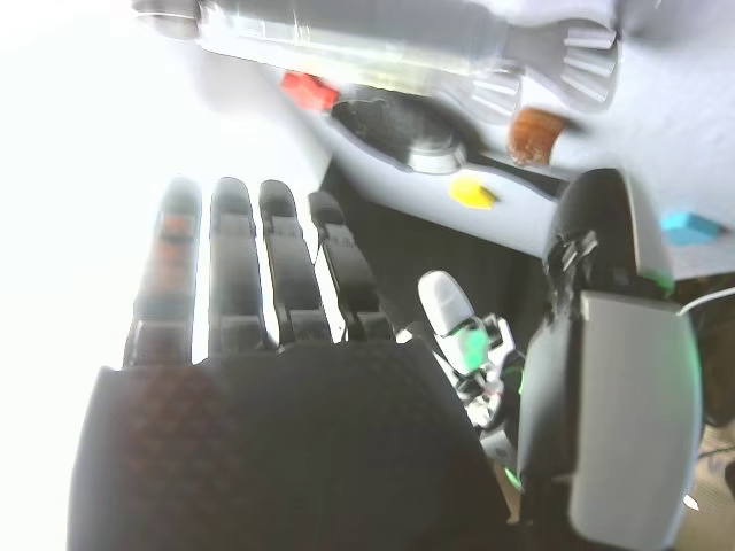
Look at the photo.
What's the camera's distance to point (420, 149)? I'd estimate 0.412 m.
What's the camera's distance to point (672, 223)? I'd estimate 0.357 m.
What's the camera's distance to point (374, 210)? I'd estimate 0.777 m.
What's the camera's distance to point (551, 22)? I'd estimate 0.202 m.
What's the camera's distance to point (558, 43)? I'd estimate 0.202 m.
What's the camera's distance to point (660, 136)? I'd estimate 0.257 m.
